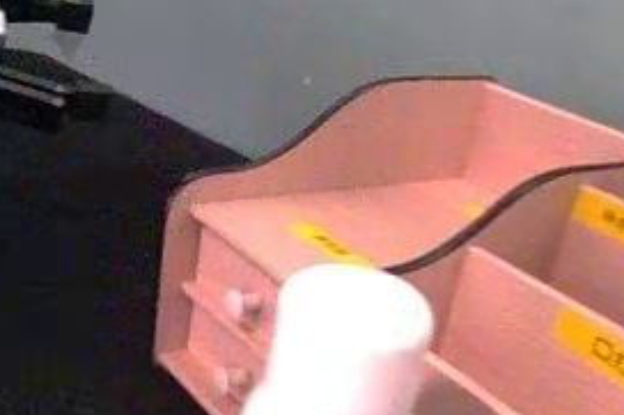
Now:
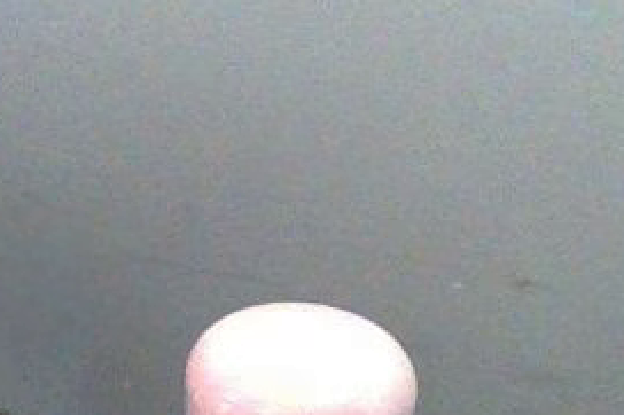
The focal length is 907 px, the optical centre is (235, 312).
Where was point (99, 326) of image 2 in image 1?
[281, 24]
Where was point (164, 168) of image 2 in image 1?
out of view
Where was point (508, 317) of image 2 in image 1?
out of view
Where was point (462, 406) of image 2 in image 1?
out of view
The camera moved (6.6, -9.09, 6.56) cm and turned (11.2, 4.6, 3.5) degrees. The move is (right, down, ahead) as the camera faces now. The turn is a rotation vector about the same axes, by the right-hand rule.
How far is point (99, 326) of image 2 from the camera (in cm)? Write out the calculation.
Match in image 1: (281, 24)
Lens distortion: small
With the camera's turn undone = (281, 24) rotated by (-11.2, -4.6, -3.5) degrees = (196, 210)
Shift in y = 210 − 326 = -116 px
Pixels from centre = 210 − 312 = -102 px
Depth = (focal length × move down − pixels from centre × move ahead) ÷ shift = (907 × (-9.09) − (-102) × 6.56) ÷ (-116) = (-8244.63 − (-669.12)) ÷ (-116) = -7575.51 ÷ (-116) = 65.3 cm
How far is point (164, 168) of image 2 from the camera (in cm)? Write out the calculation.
Match in image 1: out of view, so can't triangulate
Depth by eye ≈ 57.2 cm
